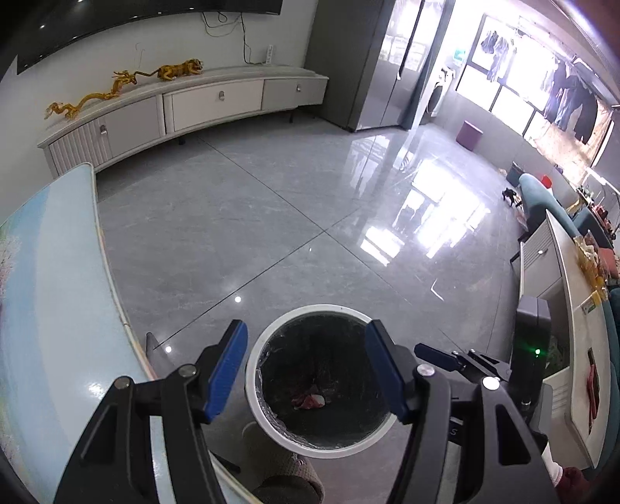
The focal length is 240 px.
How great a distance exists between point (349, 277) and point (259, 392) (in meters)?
0.543

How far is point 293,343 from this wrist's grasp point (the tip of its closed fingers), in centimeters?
30.7

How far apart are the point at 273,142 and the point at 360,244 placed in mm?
856

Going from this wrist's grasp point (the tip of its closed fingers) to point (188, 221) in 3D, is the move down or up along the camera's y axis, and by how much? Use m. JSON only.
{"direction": "up", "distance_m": 0.185}

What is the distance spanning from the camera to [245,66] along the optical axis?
1126 mm

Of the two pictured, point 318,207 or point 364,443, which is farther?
point 318,207

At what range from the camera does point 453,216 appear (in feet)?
3.923

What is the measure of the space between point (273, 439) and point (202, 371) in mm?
256

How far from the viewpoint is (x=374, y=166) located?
4.366ft

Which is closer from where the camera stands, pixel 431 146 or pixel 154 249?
pixel 154 249

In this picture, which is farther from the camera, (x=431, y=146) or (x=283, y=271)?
(x=431, y=146)

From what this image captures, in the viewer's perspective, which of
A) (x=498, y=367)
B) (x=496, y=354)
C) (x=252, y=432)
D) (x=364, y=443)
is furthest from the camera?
(x=496, y=354)

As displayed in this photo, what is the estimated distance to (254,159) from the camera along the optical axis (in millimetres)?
1125

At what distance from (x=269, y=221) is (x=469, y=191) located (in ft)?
5.443

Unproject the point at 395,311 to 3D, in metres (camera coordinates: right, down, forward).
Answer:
(0.292, 0.164, 0.731)

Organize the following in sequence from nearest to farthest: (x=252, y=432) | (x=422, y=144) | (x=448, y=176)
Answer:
1. (x=252, y=432)
2. (x=448, y=176)
3. (x=422, y=144)

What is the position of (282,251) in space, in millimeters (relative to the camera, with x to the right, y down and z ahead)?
(-80, -35, 794)

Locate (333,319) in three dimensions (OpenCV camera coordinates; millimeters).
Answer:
(45, 98, 399)

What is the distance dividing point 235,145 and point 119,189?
68.2cm

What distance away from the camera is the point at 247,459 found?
0.398m

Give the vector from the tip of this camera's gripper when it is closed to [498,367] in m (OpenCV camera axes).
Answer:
(0.200, 0.075, 0.038)

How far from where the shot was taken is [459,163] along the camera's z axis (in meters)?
1.939

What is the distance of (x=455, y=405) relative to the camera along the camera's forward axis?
63 mm

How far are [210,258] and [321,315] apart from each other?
47.8cm

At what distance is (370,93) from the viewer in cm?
133.6

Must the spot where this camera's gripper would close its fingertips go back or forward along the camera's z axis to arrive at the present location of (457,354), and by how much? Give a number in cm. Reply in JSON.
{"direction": "forward", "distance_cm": 7.5}

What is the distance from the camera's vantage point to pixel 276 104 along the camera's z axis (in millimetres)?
1279
